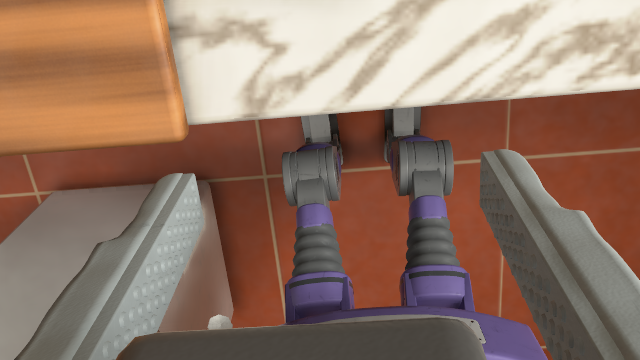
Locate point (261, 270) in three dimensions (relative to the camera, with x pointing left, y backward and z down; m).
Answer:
(0.160, -1.586, 0.247)

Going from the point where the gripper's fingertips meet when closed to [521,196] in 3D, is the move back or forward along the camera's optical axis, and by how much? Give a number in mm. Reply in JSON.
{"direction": "back", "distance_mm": 33}

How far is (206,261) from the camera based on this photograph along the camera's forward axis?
1379mm

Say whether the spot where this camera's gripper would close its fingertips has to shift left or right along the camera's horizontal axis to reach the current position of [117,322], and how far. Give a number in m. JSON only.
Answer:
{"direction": "left", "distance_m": 0.043}

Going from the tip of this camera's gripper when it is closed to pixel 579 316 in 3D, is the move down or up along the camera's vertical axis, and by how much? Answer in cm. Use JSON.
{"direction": "down", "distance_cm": 2.0}

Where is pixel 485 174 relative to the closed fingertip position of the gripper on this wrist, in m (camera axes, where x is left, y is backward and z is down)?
(-0.039, 0.014, -0.004)

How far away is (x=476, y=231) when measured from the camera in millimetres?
1515

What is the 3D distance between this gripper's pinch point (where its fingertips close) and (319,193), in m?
0.804

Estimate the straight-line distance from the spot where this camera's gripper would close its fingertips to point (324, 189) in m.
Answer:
0.808

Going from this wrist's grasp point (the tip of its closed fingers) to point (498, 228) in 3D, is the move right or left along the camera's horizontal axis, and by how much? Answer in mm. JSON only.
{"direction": "right", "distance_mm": 40}

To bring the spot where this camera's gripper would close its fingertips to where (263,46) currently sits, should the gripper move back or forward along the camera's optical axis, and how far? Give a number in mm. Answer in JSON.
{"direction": "forward", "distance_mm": 249}

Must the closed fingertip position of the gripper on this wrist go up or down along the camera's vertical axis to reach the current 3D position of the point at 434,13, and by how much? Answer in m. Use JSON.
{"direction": "up", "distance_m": 0.119}

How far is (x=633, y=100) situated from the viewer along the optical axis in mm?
1355

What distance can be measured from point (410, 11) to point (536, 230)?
1.021ft

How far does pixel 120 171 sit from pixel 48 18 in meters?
1.131

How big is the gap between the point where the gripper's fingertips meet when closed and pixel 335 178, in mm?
815

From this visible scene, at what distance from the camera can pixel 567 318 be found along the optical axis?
101 millimetres

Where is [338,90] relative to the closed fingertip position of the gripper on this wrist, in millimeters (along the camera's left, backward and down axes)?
(-9, -262, -69)

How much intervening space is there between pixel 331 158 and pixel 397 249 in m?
0.627

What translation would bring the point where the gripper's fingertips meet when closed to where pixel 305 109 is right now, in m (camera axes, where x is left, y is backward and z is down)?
(0.016, -0.269, -0.056)
